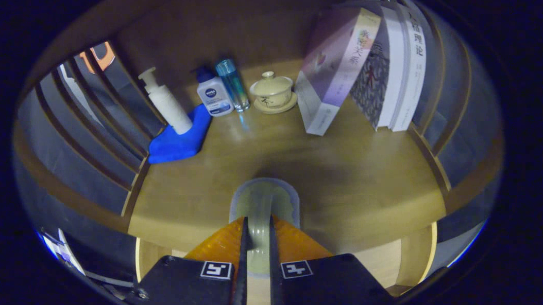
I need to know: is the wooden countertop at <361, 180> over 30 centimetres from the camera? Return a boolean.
False

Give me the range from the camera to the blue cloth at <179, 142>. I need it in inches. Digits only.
11.1

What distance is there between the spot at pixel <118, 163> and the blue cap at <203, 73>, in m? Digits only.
0.267

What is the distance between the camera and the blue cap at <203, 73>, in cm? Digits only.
26.1

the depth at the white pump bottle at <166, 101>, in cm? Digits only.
25.8

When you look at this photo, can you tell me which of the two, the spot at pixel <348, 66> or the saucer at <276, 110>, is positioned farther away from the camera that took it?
saucer at <276, 110>

